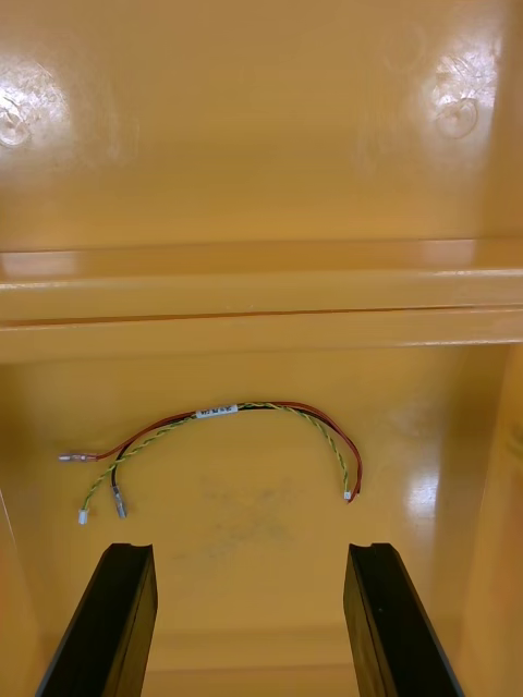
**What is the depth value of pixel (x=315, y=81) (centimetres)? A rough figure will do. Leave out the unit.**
19

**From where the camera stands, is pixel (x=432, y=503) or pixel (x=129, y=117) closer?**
pixel (x=129, y=117)

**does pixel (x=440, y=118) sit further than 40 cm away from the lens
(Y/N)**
N

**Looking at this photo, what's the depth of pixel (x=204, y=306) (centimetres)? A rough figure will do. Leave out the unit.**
16

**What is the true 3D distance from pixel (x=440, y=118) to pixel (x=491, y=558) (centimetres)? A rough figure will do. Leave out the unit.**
26

